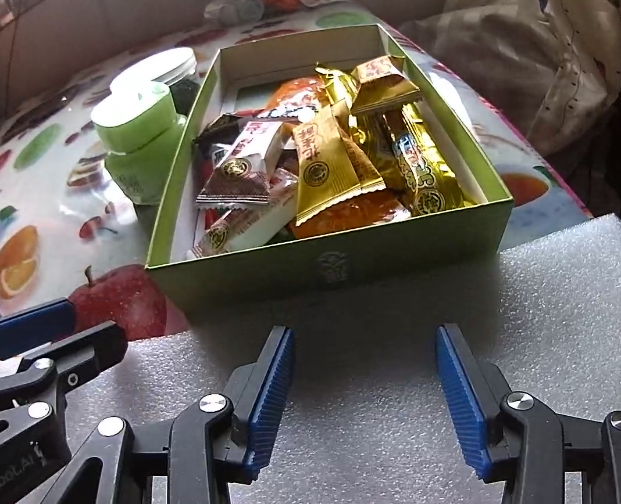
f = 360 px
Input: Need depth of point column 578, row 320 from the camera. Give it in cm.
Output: Point column 578, row 320 sits about 11.2 cm away.
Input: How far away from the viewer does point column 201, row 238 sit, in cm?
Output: 16.7 cm, roughly.
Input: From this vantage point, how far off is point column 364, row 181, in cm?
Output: Estimated at 14.3 cm.
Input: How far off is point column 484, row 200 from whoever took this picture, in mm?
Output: Roughly 146 mm from the viewpoint.
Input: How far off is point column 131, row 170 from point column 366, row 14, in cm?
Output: Just about 41.1 cm.
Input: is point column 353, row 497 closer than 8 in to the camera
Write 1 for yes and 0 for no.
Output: 1
